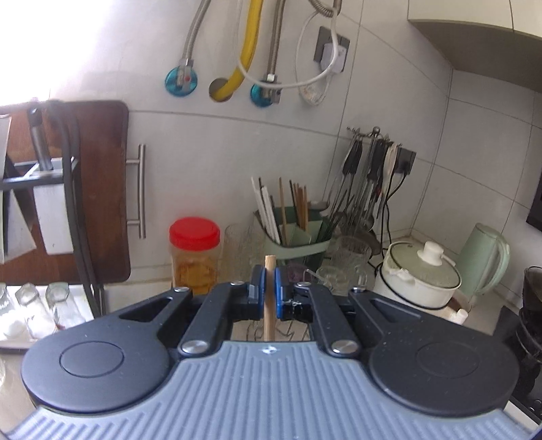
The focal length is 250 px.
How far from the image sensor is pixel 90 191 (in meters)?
0.314

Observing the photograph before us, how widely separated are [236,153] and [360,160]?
0.301 m

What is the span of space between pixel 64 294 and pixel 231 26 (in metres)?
0.528

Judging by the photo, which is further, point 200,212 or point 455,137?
point 455,137

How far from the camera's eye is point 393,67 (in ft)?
1.906

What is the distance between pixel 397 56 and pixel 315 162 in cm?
43.6

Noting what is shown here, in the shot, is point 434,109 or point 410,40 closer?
point 410,40

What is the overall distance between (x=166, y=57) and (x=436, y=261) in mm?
594

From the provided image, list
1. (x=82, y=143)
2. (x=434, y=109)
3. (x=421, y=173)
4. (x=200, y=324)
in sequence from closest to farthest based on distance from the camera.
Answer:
(x=200, y=324)
(x=82, y=143)
(x=434, y=109)
(x=421, y=173)

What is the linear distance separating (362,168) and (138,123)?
496mm

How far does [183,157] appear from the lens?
421 mm

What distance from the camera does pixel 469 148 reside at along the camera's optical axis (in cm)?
76.6

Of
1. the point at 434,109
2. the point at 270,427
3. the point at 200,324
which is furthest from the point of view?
the point at 434,109

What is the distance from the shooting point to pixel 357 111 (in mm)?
581

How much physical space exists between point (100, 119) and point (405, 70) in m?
0.799

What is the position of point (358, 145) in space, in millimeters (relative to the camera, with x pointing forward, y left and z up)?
(543, -201, 157)

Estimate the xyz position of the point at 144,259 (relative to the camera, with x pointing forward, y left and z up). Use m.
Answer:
(0.462, 0.256, -0.093)

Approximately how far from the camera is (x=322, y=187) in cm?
62.4

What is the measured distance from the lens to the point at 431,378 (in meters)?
0.041

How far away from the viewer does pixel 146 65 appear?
31.9cm

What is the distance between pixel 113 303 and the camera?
408 mm

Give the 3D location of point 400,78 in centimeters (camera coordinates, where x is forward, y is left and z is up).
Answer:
(61.1, -38.9, 40.7)

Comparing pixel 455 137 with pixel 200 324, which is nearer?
pixel 200 324
